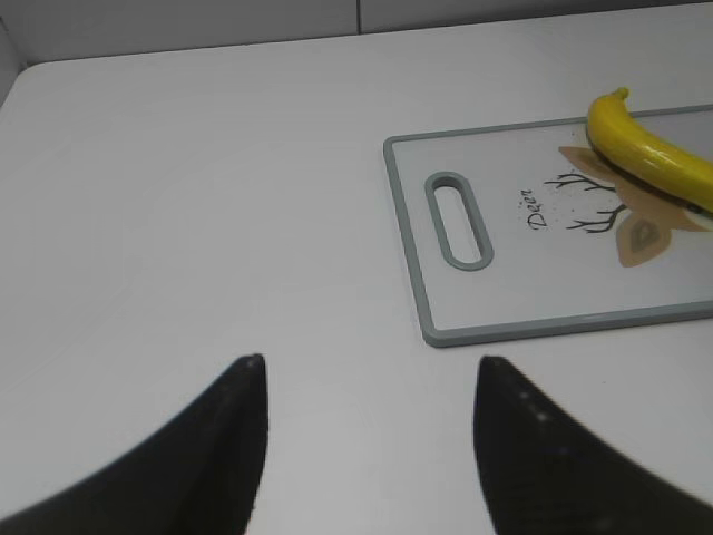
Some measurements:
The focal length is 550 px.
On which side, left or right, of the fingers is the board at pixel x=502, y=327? right
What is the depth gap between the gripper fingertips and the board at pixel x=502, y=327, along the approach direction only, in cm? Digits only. 24.2
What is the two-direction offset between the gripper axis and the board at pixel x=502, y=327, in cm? 9.7 to the right and 11.3 down
